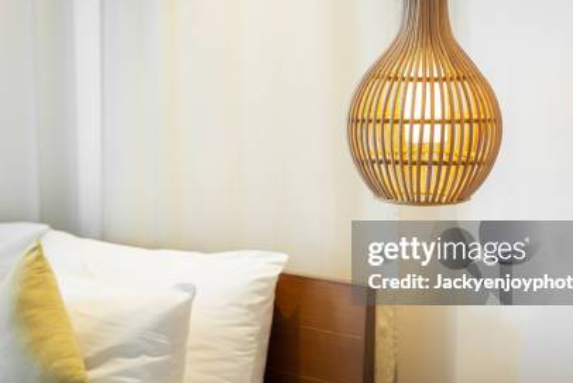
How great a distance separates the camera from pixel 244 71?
2.50 meters

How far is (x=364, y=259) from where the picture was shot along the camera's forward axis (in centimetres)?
235

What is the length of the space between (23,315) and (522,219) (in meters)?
1.17

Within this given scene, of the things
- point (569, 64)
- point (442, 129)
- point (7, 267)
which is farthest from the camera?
point (7, 267)

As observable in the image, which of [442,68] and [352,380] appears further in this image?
[352,380]

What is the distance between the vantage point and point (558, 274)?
2173mm

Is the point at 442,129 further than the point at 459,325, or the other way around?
the point at 459,325

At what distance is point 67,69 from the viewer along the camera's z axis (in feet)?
9.68

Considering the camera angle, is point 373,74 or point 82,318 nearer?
point 373,74

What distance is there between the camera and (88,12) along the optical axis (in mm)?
2894

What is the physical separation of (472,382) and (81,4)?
1.64 m

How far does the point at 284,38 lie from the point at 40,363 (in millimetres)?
1017

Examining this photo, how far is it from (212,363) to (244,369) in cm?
8

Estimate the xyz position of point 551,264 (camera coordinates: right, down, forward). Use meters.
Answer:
(0.62, 0.17, 2.18)

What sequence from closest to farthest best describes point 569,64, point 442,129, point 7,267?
point 442,129
point 569,64
point 7,267

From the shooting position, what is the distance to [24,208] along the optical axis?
307cm

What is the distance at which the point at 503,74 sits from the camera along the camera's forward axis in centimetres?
218

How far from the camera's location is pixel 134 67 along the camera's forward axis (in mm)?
2735

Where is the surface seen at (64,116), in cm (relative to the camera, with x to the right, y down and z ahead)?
(-71, -24, 297)

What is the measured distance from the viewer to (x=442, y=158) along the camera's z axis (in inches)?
67.6

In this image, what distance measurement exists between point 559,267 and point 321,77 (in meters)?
0.75

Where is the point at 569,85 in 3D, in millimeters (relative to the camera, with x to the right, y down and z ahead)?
(641, -240, 2109)

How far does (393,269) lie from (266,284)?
1.04ft
